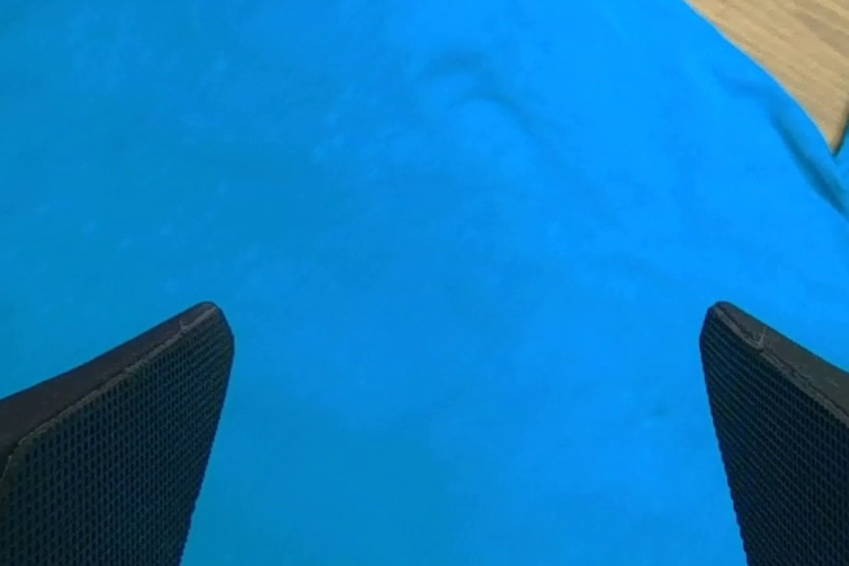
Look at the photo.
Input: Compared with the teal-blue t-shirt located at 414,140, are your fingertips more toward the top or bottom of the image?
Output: bottom
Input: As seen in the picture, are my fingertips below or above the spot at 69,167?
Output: below
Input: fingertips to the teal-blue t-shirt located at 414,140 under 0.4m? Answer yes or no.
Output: yes
